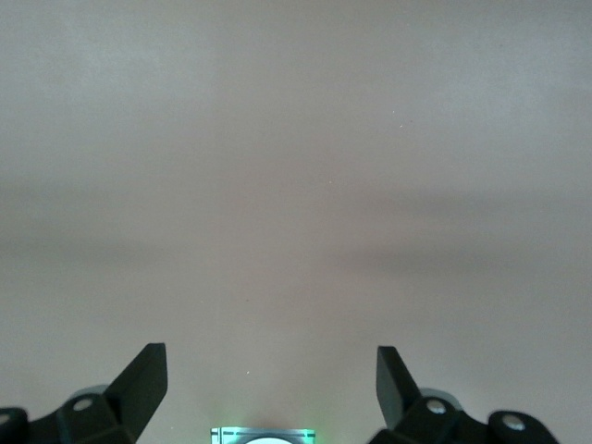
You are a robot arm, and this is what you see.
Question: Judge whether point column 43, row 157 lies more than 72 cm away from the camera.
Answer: no

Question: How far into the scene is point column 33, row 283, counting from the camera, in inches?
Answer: 22.6 in

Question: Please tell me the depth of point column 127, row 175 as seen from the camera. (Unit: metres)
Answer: 0.526 m

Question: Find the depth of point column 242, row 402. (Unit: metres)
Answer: 0.651 m

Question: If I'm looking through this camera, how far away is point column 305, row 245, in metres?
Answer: 0.563 m

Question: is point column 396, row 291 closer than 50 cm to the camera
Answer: no

